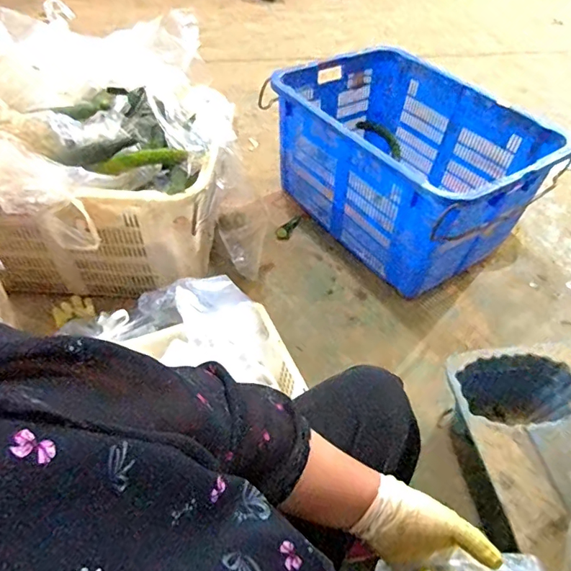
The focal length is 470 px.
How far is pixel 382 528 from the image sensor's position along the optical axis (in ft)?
1.441

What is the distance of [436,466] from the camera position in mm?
945

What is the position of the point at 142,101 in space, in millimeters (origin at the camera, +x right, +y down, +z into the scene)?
(-322, -417, 1056)

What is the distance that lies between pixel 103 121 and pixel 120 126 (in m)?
0.036

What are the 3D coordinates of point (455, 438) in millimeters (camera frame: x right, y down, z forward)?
(353, 317, 985)

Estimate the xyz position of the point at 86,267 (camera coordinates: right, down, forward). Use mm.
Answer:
(-452, -41, 1062)

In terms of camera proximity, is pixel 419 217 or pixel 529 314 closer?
pixel 419 217

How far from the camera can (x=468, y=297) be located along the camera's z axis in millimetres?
1258

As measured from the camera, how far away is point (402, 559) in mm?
467

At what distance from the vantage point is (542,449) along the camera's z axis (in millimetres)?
822

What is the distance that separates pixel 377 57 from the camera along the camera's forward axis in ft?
4.661

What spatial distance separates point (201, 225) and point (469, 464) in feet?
2.437

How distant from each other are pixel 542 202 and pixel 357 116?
2.227 ft

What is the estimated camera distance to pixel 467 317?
1.214 metres

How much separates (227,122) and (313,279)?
45.3 centimetres

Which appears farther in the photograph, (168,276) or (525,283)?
(525,283)

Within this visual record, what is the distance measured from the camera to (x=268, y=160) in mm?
1704

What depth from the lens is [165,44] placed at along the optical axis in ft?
3.832

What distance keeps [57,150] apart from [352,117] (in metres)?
0.946

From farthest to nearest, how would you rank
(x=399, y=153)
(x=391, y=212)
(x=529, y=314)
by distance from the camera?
(x=399, y=153) > (x=529, y=314) > (x=391, y=212)

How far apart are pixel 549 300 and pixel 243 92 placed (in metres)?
1.468

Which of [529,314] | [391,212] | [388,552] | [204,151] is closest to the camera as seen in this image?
[388,552]

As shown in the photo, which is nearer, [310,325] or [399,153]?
[310,325]
